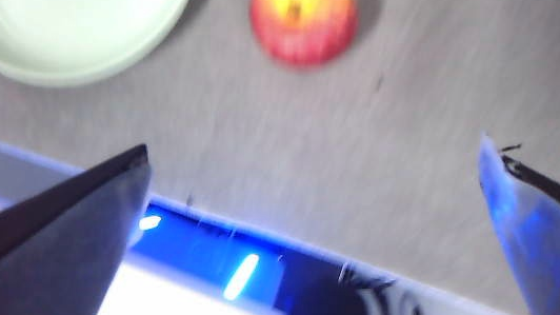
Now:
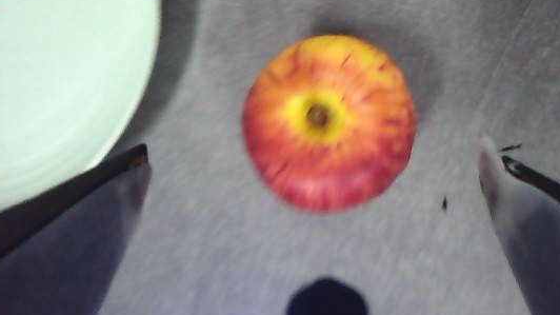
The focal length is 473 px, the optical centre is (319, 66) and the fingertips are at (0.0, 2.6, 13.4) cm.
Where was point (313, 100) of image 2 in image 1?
out of view
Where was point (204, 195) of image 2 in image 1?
[222, 65]
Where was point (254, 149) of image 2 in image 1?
[254, 21]
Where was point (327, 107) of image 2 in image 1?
[301, 1]
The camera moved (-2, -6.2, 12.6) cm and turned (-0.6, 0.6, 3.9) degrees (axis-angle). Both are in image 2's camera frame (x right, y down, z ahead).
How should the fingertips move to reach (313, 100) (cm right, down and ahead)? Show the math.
Same point in image 1: out of view, so can't triangulate
Estimated depth ≈ 17.5 cm
Right of the camera = (x − centre x) × depth / focal length = (313 − 319) × 17.5 / 473 = -0.2 cm
Down from the camera = (y − centre y) × depth / focal length = (100 − 66) × 17.5 / 473 = 1.3 cm
Offset = (right, down, depth) − fingertips = (-0.2, 1.3, 17.5) − (0.0, 2.6, 13.4) = (-0.2, -1.3, 4.1) cm
Between the fingers? no
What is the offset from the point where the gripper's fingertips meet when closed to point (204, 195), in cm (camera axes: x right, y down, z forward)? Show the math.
Same point in image 1: (222, 65)
Lens distortion: small
Without the rotation = (222, 65) rotated by (0.6, -0.6, -3.9) degrees = (217, 67)
Disparity in y = 67 − 195 = -128 px
Pixels from centre = 67 − 66 = 1 px
Depth = (focal length × move down − pixels from centre × move ahead) / disparity = (473 × (-6.2) − 1 × 12.6) / (-128) = (-2932.6 − 12.6) / (-128) = -2945.2 / (-128) = 23.0 cm
Right of the camera = (x − centre x) × depth / focal length = (204 − 319) × 23.0 / 473 = -5.6 cm
Down from the camera = (y − centre y) × depth / focal length = (195 − 66) × 23.0 / 473 = 6.3 cm
Offset = (right, down, depth) − fingertips = (-5.6, 6.3, 23.0) − (0.0, 2.6, 13.4) = (-5.6, 3.7, 9.6) cm
Between the fingers? no
